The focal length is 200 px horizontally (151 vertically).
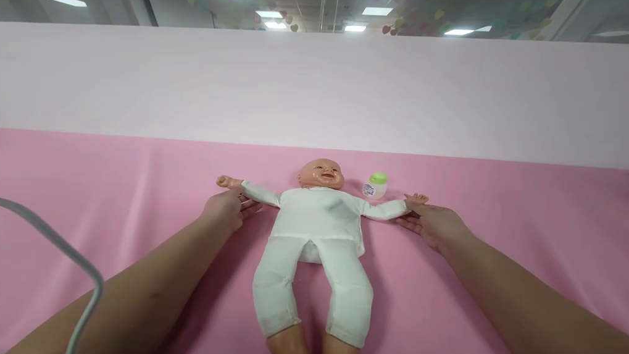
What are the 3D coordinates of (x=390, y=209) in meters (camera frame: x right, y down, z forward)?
(0.153, 0.087, 0.413)

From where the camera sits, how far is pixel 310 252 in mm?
316

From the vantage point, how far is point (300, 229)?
0.333 metres

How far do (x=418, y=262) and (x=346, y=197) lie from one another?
18.7cm

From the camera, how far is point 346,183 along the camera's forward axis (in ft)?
1.855

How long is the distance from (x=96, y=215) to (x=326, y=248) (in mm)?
499

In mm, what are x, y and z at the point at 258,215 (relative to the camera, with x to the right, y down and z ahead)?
(-123, 112, 419)

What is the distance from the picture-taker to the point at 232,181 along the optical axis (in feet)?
1.419

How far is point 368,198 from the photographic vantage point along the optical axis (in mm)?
504

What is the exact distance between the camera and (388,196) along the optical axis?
0.568 m

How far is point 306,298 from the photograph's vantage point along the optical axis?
0.283 meters

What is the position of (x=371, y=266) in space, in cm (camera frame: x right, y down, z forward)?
(9.5, 19.9, 33.7)

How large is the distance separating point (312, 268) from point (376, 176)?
0.960ft

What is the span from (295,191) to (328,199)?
88 millimetres

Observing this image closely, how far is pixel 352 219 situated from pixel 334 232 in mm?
67

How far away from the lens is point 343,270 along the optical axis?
0.267 m

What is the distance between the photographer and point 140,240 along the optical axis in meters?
0.356

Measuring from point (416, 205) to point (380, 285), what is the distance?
0.618 feet
